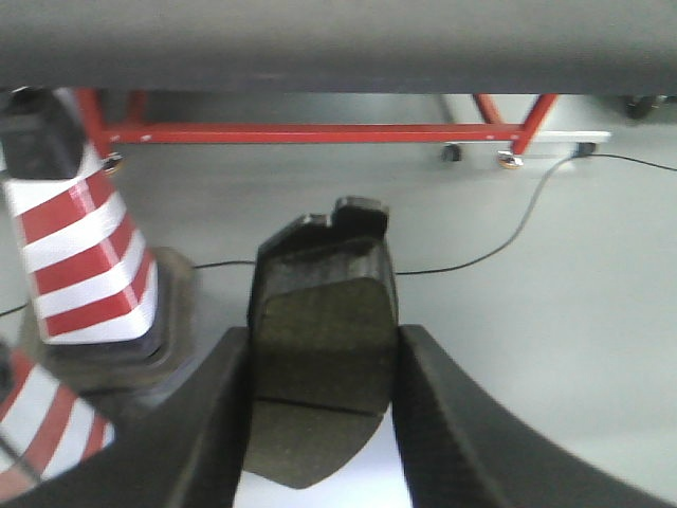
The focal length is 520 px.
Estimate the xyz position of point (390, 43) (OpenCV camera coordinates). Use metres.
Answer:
(0.081, -0.228, 0.635)

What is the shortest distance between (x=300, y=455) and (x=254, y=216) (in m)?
1.426

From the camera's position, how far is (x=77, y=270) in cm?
98.5

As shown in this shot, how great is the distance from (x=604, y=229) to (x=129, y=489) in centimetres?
180.7

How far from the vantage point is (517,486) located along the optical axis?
0.065 metres

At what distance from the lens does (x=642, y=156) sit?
188.3 centimetres

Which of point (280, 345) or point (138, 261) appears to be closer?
point (280, 345)

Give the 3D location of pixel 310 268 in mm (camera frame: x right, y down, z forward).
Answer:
(-3, 8, 116)

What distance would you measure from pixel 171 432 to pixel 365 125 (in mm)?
1684

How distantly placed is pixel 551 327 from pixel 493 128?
68.6 centimetres

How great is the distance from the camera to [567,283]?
1.486 meters

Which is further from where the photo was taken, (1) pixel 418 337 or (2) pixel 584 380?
(2) pixel 584 380

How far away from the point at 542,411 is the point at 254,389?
4.248ft

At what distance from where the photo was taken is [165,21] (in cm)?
62.5

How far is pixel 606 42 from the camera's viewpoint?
26.39 inches

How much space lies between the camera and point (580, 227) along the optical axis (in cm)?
162.9

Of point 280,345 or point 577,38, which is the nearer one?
point 280,345

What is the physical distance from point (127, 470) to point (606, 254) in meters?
1.731

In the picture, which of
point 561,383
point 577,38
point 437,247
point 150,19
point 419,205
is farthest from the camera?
point 419,205

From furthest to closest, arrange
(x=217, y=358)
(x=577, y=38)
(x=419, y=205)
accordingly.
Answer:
(x=419, y=205) → (x=577, y=38) → (x=217, y=358)

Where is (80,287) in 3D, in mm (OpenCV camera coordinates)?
(-470, 108, 1017)

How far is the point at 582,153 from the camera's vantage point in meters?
1.869

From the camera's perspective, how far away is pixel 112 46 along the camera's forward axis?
621 millimetres
